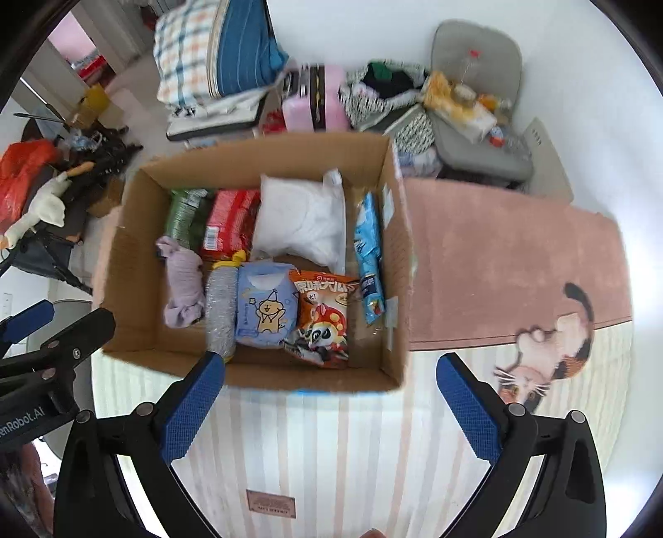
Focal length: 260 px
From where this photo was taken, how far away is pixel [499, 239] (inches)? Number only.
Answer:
12.6
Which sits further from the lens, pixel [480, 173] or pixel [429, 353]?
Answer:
pixel [480, 173]
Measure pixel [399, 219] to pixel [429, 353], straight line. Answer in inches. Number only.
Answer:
6.9
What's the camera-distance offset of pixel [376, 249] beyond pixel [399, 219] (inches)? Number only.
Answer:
2.8
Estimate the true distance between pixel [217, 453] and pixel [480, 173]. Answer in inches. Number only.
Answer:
39.6
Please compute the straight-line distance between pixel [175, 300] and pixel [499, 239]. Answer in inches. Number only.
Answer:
18.1
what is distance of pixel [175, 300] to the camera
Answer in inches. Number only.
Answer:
10.9
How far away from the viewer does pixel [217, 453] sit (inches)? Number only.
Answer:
11.0
